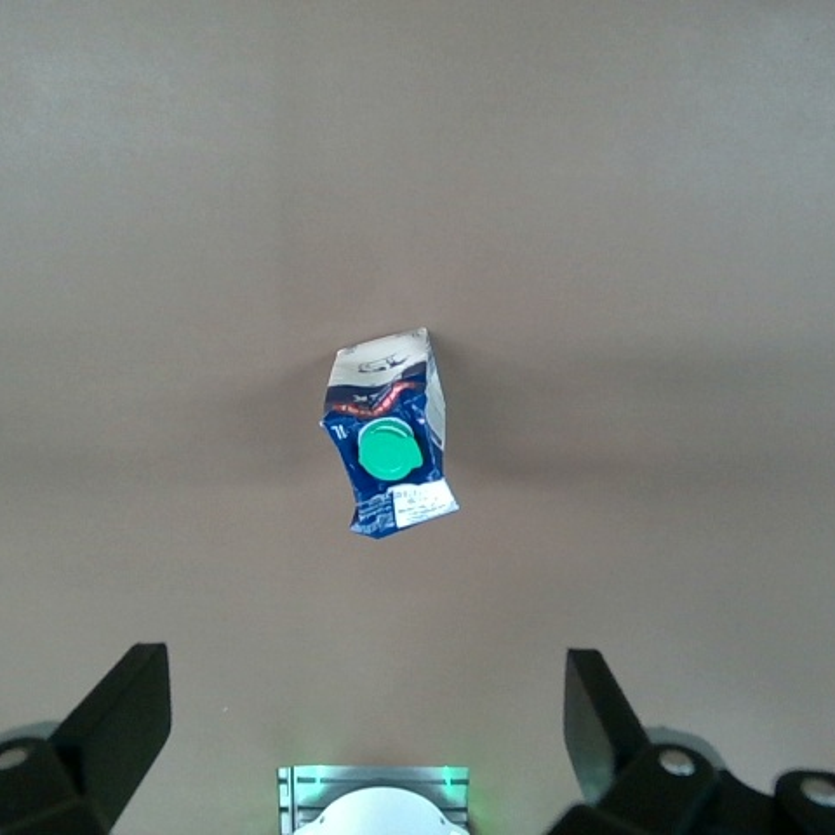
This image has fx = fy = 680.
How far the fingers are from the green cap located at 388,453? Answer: approx 0.204 meters
